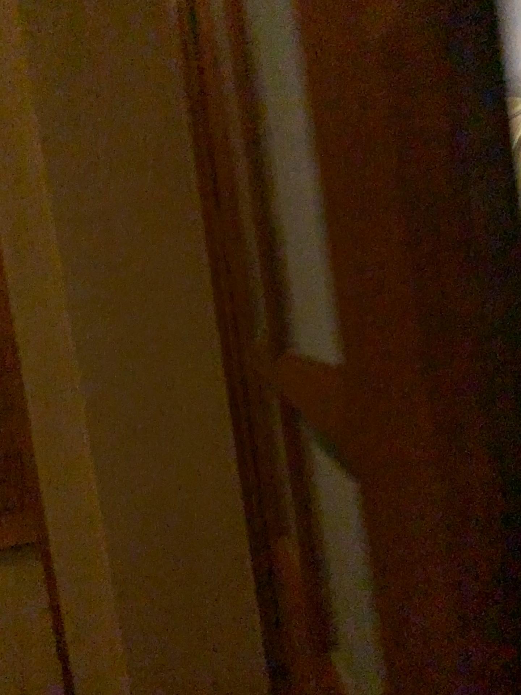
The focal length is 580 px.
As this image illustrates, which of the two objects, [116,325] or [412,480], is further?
[116,325]

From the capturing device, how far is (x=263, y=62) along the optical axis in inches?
29.9

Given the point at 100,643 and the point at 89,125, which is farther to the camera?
the point at 100,643

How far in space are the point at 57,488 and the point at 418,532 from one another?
1472 millimetres

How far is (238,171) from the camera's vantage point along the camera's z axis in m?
0.90

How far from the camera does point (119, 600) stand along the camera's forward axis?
1.39 meters

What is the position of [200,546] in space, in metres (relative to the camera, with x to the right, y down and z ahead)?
(-0.14, 0.50, 1.39)

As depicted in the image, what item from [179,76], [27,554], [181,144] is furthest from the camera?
[27,554]

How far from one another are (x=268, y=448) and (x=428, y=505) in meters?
0.90

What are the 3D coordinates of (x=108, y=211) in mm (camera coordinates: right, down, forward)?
(-348, -296, 1339)

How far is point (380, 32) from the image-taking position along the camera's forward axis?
201 mm

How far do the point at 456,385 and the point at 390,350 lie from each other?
32 mm

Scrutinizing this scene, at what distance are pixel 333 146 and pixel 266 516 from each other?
98 cm

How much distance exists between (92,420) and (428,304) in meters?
1.24

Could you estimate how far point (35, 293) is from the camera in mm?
1470

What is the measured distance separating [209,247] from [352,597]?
0.66 m

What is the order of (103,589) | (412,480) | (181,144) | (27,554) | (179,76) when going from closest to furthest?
1. (412,480)
2. (179,76)
3. (181,144)
4. (103,589)
5. (27,554)

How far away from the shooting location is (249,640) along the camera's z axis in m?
1.41

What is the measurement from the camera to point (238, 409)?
116 cm

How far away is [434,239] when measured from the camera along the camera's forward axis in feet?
0.83

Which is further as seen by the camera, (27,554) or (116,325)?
(27,554)

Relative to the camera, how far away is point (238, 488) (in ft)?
4.01

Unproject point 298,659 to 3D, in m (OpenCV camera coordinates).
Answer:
(0.08, 0.69, 1.25)
